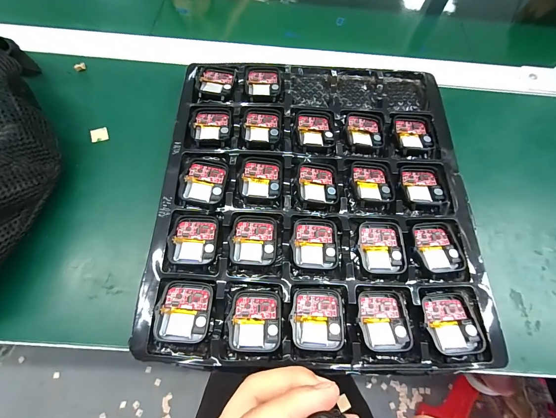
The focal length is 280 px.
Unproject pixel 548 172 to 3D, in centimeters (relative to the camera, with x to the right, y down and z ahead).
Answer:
(28.5, -3.9, 29.4)

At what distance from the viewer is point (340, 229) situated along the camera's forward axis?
0.775ft

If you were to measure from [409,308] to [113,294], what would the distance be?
0.241m

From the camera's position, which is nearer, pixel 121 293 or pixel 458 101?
pixel 121 293

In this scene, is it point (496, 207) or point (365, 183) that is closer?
point (365, 183)

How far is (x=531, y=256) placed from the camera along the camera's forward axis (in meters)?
0.259

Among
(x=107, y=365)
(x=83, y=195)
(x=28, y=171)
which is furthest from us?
(x=107, y=365)

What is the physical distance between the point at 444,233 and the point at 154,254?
238 millimetres

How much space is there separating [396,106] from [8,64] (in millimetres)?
363

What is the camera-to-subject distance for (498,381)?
2.222 feet

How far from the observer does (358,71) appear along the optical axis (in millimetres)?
309

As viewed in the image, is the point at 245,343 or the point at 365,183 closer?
the point at 245,343

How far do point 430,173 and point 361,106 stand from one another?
95 millimetres

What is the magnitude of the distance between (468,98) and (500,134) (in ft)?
0.182

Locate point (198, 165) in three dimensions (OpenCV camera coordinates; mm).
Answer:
(-71, -39, 250)

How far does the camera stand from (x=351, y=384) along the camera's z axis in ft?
1.250

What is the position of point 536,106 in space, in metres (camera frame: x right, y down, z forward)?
(0.297, -0.117, 0.320)

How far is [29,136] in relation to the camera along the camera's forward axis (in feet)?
0.747

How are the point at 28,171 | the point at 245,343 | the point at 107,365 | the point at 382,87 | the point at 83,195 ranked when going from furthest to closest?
the point at 107,365, the point at 382,87, the point at 83,195, the point at 28,171, the point at 245,343

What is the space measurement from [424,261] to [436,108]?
0.525 ft

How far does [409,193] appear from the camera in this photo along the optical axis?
0.818 ft

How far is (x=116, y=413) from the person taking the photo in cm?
76.6

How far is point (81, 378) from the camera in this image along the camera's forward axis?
2.587 feet
